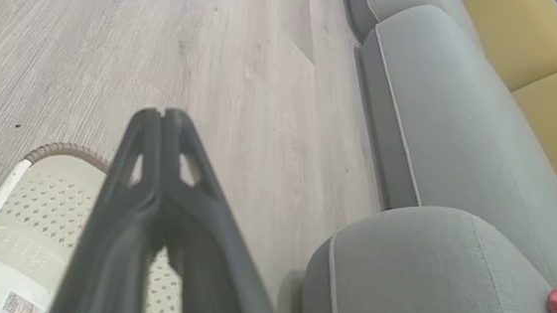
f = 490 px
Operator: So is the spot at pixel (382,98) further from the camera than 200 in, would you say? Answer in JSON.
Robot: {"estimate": false}
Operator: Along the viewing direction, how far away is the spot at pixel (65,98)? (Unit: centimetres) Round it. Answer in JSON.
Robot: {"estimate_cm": 67}
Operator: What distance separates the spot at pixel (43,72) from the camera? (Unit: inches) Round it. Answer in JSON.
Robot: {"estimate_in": 26}
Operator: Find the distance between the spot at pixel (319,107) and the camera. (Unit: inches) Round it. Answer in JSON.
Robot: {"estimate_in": 58}
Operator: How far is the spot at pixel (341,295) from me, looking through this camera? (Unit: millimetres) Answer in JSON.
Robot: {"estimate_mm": 834}
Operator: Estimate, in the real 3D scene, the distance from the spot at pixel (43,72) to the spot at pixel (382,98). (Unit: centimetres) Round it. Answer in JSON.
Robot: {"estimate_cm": 130}
